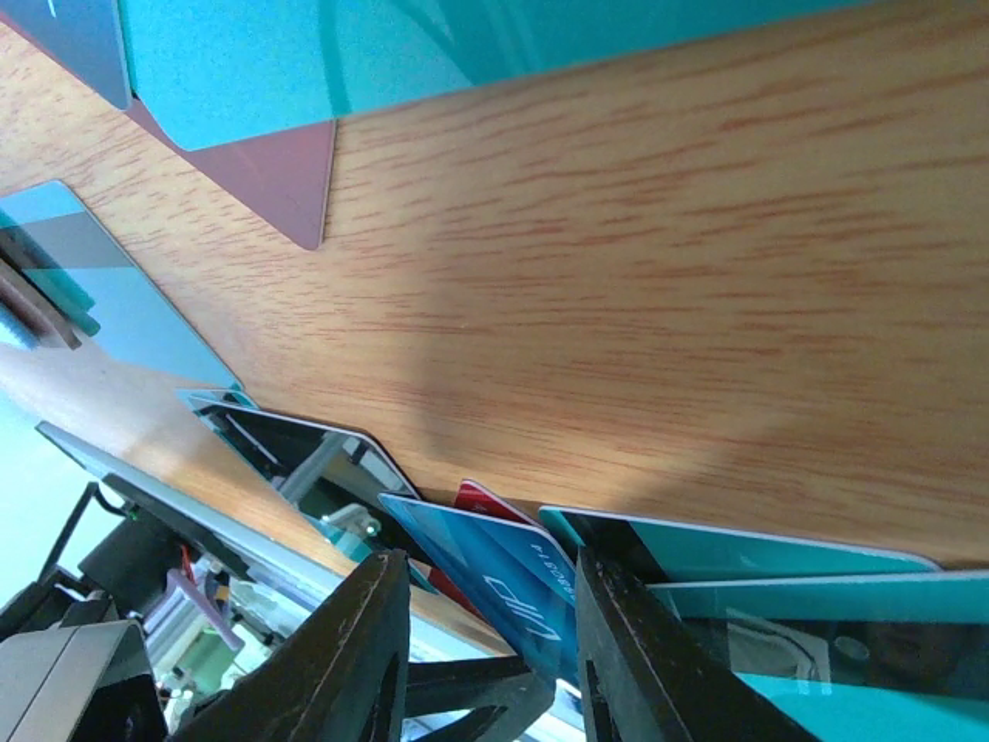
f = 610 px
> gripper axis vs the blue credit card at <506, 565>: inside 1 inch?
yes
